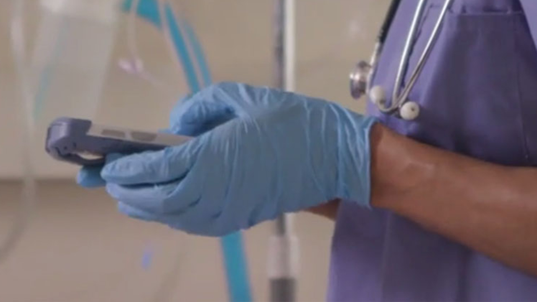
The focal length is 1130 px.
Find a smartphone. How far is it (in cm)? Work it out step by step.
Pixel: (101, 141)
Opposite edges: (46, 141), (190, 139)
Size in the image = sqrt((190 - 46)^2 + (141 - 139)^2) = 144 px
True size ≈ 9.8 cm
Depth = focal length * true size / size in the image = 1130 * 9.8 / 144 = 76.9 cm
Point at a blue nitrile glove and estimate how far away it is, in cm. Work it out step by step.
Pixel: (243, 160)
Opposite edges: (80, 183), (368, 139)
Size in the image = sqrt((368 - 80)^2 + (183 - 139)^2) = 291 px
True size ≈ 20.4 cm
Depth = focal length * true size / size in the image = 1130 * 20.4 / 291 = 79.2 cm
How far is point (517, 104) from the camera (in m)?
0.816
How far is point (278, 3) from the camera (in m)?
1.138
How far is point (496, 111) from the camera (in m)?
0.822
